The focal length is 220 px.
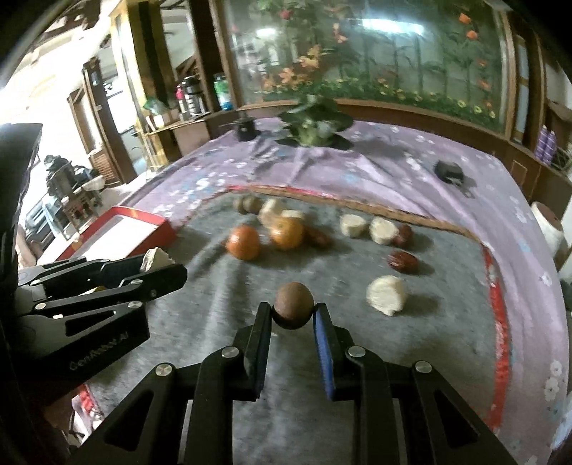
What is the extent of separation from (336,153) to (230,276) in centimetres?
30.5

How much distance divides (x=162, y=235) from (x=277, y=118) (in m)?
0.627

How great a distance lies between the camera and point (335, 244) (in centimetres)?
22.4

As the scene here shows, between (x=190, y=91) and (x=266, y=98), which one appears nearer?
(x=266, y=98)

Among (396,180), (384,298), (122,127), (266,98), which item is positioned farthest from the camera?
(122,127)

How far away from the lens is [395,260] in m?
0.186

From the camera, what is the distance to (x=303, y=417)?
0.118 metres

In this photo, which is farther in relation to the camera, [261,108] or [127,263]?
[261,108]

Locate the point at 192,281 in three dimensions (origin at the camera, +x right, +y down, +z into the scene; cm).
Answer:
(-9.9, 2.8, 21.1)

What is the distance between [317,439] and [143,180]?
368.8 centimetres

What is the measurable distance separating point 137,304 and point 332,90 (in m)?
1.426

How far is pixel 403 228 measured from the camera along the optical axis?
20.6 centimetres

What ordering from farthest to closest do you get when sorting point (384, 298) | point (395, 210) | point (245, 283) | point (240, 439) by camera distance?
point (395, 210)
point (245, 283)
point (384, 298)
point (240, 439)

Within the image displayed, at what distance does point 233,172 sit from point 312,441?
1.381 ft

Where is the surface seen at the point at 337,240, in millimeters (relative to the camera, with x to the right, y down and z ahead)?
(51, -15, 228)

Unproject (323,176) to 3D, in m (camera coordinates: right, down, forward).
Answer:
(0.054, -0.121, 0.328)

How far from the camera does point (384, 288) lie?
6.09 inches

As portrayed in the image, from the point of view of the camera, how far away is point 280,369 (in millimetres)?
145

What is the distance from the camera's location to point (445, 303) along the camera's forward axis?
0.155 metres

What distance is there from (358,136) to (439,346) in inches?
19.47

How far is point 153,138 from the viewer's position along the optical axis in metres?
1.667

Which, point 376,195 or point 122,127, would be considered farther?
point 122,127

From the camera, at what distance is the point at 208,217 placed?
0.289 m
